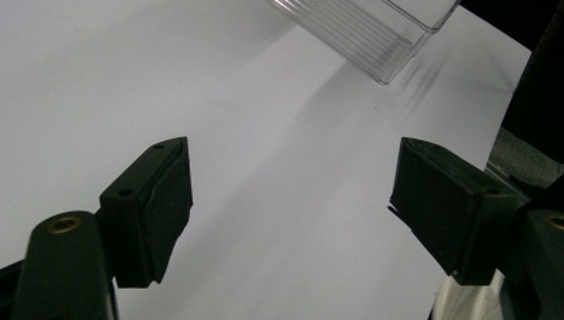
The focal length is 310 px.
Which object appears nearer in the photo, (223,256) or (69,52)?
(223,256)

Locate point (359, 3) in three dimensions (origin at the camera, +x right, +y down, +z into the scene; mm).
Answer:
(95, -193, 383)

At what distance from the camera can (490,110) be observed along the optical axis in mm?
358

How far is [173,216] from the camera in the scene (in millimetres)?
86

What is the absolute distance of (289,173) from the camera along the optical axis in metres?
0.245

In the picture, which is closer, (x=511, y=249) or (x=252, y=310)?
(x=511, y=249)

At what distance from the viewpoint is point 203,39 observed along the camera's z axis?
28.7cm

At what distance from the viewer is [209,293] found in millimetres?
189

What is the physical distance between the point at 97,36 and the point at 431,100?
33.0 centimetres

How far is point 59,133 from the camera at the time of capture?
20.9 centimetres

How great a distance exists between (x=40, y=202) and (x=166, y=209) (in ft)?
0.518

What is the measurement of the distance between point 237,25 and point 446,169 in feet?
0.910

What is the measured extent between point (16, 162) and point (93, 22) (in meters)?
0.139

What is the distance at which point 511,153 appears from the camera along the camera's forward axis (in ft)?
4.247

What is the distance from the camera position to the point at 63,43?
24.3 cm

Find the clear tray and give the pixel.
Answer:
(370, 30)

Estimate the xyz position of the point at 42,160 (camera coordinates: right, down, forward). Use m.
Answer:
(-0.157, 0.000, 0.197)

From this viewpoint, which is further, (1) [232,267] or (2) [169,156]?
(1) [232,267]
